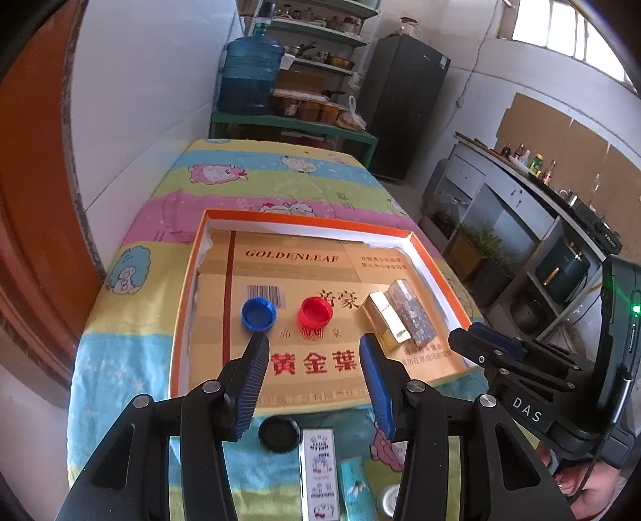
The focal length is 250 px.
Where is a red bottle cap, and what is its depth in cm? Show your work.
Position in the image: (315, 314)
Edges: (300, 307), (331, 318)
Span in pixels = sqrt((331 - 300)^2 + (318 - 307)^2) = 33 px
Real span: about 3.1 cm
Distance = focal length * real span / span in pixels = 250 * 3.1 / 33 = 23.5 cm
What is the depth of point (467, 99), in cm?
147.8
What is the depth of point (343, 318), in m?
0.241
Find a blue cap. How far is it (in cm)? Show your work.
Position in the image: (259, 311)
Edges: (241, 314), (276, 314)
Span in pixels = 276 - 241 = 35 px
Real span: about 3.0 cm
Distance = focal length * real span / span in pixels = 250 * 3.0 / 35 = 21.4 cm
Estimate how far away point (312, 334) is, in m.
0.220
